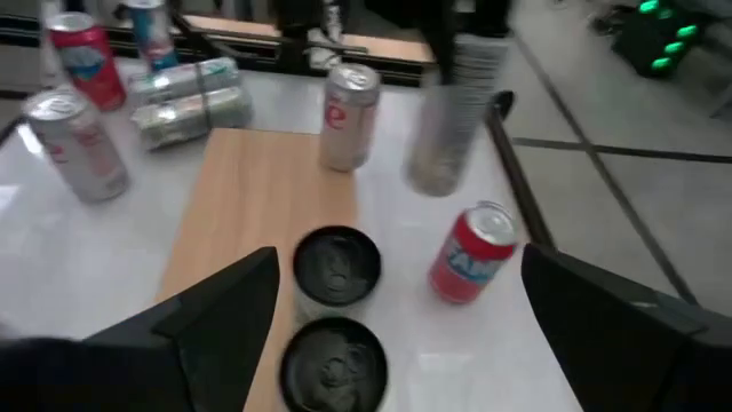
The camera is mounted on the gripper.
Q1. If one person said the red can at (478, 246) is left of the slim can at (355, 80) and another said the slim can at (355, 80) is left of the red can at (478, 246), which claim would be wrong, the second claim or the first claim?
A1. The first claim.

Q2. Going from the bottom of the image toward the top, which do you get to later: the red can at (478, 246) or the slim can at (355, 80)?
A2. The slim can.

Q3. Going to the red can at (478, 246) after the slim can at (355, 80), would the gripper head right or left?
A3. Right.

